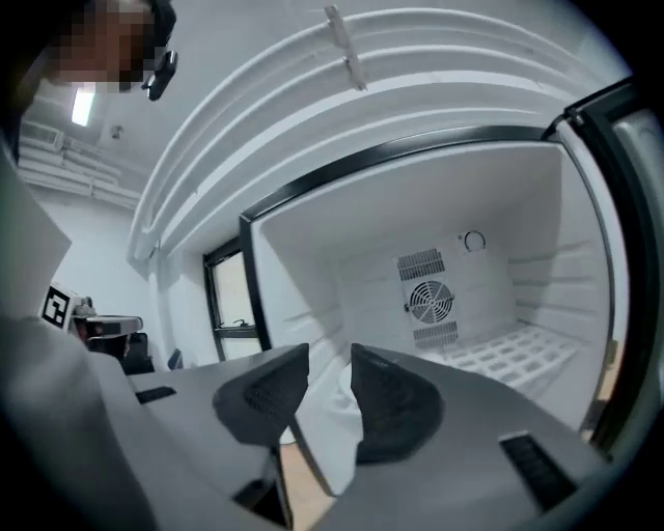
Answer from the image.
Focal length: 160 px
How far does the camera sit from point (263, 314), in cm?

14.7

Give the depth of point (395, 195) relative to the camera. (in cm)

14.3

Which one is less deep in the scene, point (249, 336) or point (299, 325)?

point (299, 325)

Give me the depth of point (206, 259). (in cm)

149.1

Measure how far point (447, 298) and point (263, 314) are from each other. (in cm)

31.2

